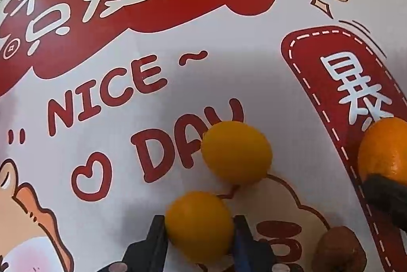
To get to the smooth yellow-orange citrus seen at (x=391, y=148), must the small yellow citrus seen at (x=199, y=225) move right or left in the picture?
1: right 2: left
1
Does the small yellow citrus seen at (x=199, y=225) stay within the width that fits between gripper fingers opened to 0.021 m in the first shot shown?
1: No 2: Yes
1
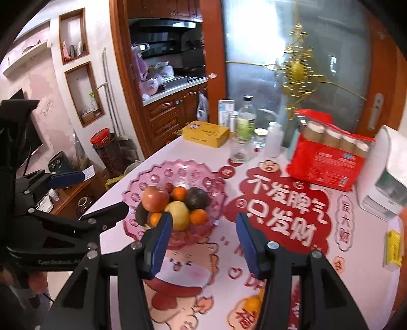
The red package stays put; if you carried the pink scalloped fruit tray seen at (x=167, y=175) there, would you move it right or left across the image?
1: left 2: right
2
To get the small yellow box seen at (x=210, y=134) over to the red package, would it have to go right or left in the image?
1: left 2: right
2
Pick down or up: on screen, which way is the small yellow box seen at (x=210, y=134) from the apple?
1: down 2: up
2
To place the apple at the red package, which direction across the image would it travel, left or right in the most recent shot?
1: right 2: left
1
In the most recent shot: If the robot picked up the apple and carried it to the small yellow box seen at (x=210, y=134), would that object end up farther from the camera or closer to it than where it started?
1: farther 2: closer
1
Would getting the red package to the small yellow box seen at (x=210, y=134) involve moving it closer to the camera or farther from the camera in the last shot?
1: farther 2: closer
1
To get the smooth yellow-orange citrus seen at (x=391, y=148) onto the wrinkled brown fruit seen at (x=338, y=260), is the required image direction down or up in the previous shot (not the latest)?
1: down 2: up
1
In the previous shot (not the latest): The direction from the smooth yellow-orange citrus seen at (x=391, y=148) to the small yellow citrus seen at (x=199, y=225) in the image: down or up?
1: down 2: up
1
